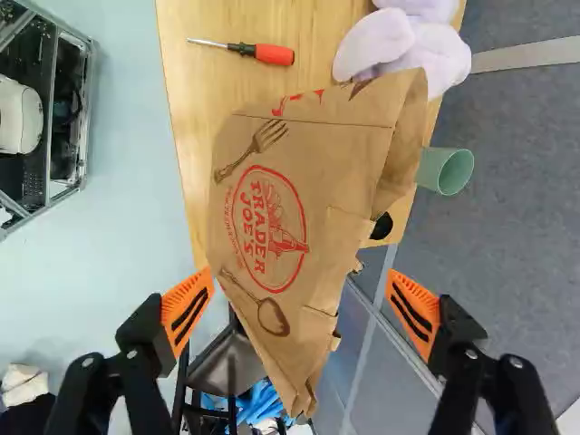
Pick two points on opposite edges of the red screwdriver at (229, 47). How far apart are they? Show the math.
Physical size ≈ 17.2 cm
Endpoints: (186, 40), (294, 58)
Size in pixels = √((294 − 186)² + (58 − 40)²) = 109 px
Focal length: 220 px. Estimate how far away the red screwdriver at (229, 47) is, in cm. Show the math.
Distance = focal length × physical size / size in pixels = 220 × 17.2 / 109 = 34.7 cm
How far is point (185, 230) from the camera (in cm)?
116.6
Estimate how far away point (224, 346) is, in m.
1.018
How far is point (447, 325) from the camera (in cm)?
11.3
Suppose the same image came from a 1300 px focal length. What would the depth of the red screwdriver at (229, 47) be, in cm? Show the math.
Distance = focal length × physical size / size in pixels = 1300 × 17.2 / 109 = 205.1 cm
